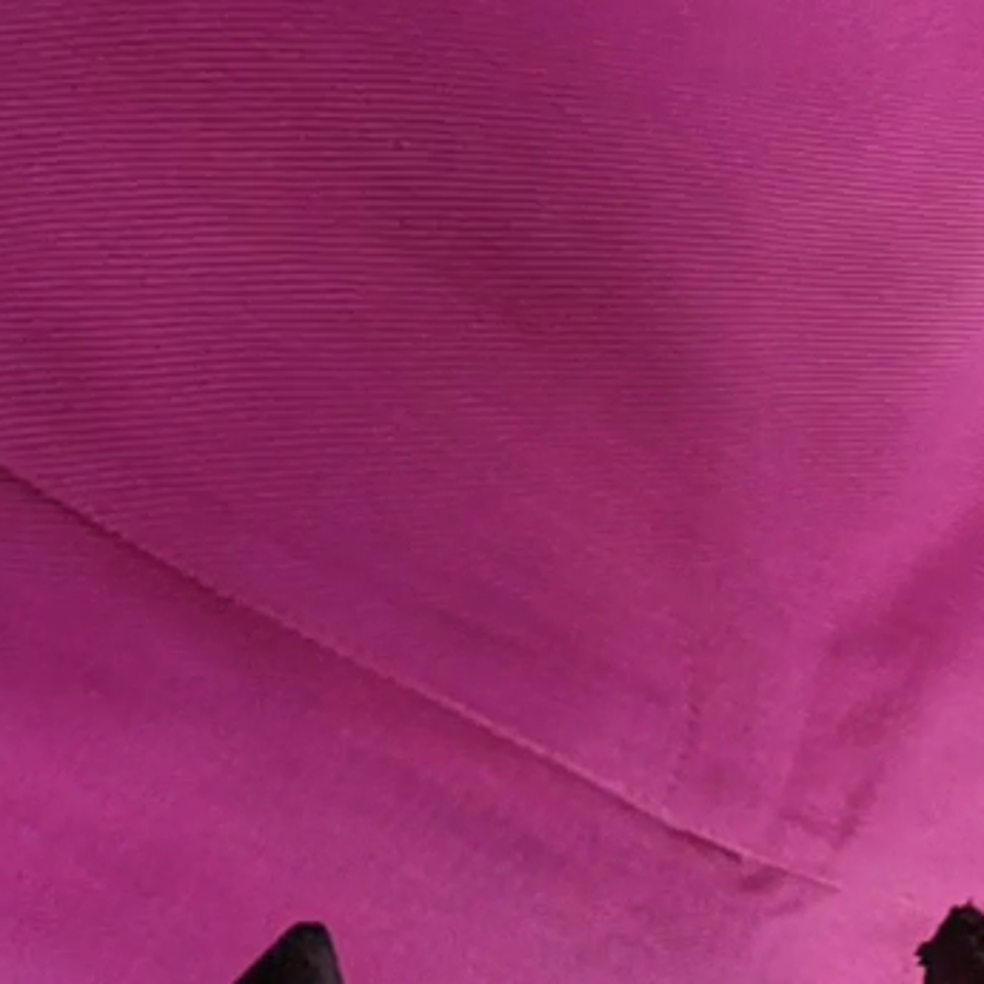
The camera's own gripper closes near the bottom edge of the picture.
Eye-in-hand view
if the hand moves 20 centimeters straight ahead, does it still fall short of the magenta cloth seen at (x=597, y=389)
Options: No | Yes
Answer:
No
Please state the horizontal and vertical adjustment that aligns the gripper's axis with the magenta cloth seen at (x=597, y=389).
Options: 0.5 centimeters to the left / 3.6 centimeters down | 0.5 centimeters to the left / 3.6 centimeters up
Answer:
0.5 centimeters to the left / 3.6 centimeters up
